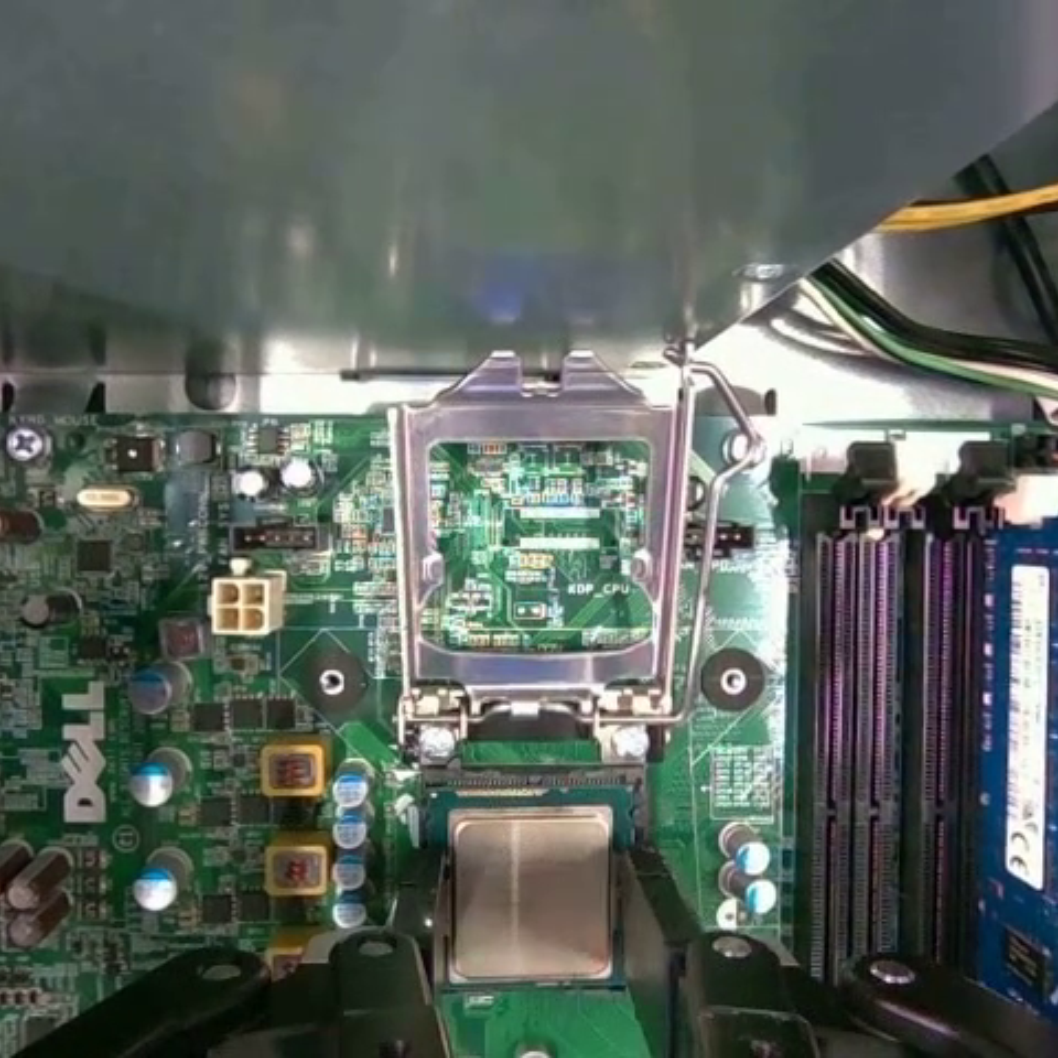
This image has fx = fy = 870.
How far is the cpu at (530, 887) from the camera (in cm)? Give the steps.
True size ≈ 3.1 cm
Edges: (530, 810), (530, 979)
Size in pixels = 979 − 810 = 169 px
Depth = focal length × true size / size in pixels = 870 × 3.1 / 169 = 16.0 cm
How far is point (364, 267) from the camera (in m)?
0.098
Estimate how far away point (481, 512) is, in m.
0.165
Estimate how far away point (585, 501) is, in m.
0.165
